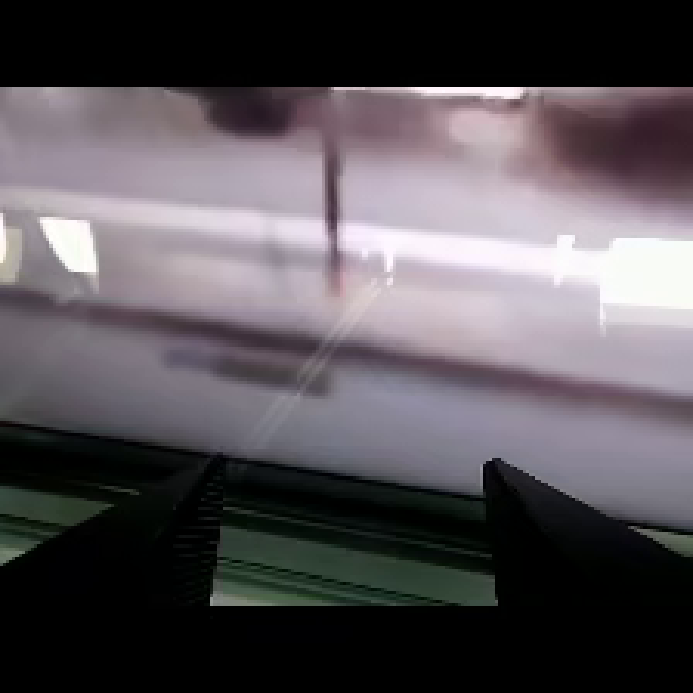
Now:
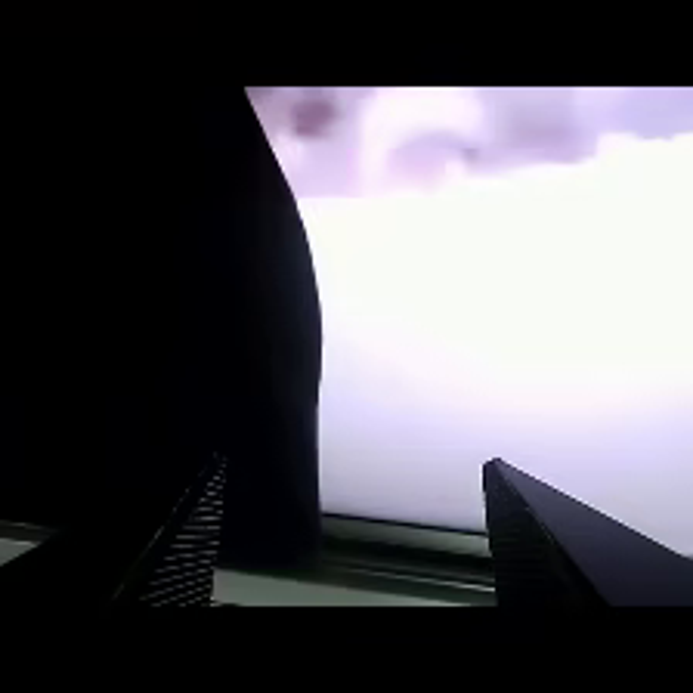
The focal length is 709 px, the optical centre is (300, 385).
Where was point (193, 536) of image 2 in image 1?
on the gripper
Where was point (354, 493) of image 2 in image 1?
[434, 470]
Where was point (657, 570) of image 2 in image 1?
on the gripper
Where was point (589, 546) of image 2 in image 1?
on the gripper
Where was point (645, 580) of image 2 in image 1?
on the gripper
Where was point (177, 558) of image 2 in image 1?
on the gripper
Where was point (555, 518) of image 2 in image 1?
on the gripper
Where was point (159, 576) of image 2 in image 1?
on the gripper
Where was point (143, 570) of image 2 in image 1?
on the gripper
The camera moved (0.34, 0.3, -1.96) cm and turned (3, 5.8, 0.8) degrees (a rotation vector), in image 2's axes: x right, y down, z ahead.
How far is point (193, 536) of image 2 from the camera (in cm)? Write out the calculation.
In image 1: it moves with the camera, so can't triangulate
Estimated depth ≈ 15.6 cm
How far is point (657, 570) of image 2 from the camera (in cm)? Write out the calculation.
In image 1: it moves with the camera, so can't triangulate
Estimated depth ≈ 11.5 cm
